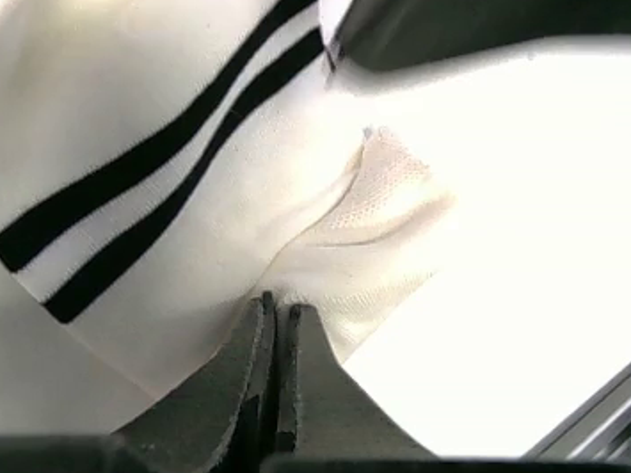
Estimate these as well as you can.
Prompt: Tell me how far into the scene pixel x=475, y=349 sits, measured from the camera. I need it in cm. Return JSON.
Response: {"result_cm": 22.0}

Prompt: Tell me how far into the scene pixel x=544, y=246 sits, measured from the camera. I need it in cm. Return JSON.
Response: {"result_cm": 23.6}

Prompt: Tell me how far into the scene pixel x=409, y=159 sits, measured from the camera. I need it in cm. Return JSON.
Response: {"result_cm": 16.6}

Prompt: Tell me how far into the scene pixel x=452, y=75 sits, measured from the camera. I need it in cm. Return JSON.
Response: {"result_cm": 19.2}

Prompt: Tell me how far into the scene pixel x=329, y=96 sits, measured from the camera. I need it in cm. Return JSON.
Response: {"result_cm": 16.3}

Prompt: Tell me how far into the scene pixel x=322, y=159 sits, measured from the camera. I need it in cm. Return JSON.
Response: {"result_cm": 16.3}

